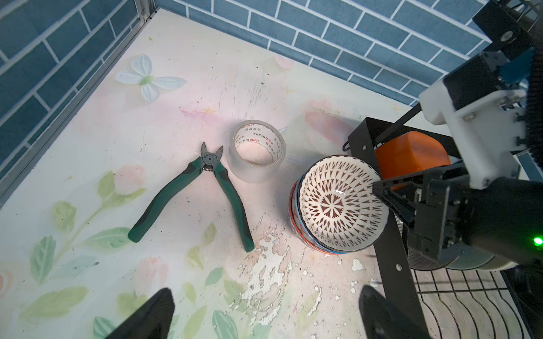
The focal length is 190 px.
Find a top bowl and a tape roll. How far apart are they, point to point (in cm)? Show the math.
Top bowl: pixel (344, 214), depth: about 27.5 cm
Tape roll: pixel (257, 150), depth: about 35.6 cm
Difference across the image: about 16.4 cm
Depth difference = 35.6 - 27.5 = 8.1 cm
Straight-line distance = sqrt(difference across the image^2 + depth difference^2) = sqrt(16.4^2 + 8.1^2) = 18.3 cm
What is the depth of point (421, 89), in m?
0.56
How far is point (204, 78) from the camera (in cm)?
39.8
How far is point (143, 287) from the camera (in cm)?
23.1
